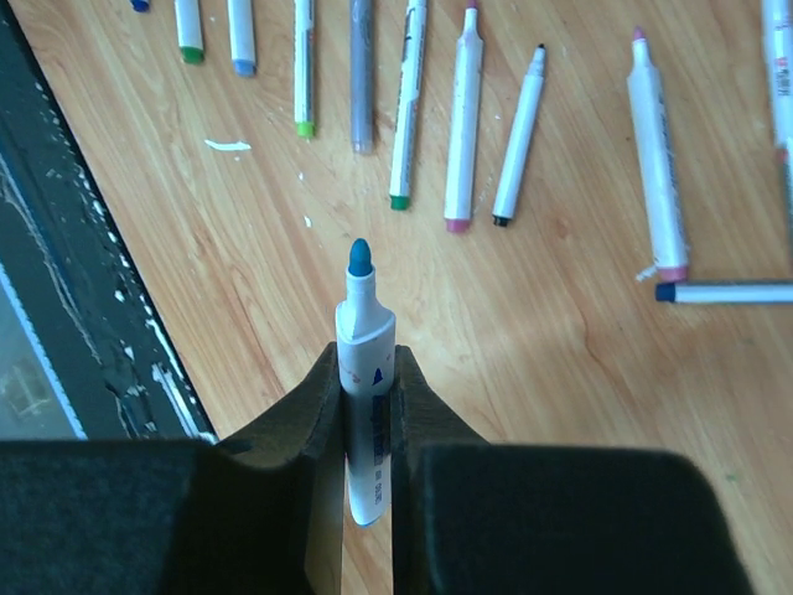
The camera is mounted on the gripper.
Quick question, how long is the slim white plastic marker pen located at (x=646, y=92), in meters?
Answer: 0.111 m.
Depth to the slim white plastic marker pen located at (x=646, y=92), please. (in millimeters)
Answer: 206 mm.
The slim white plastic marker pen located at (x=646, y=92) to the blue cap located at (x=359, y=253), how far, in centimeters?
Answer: 17.6 cm.
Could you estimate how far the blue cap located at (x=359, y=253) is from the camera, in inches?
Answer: 3.9 in.
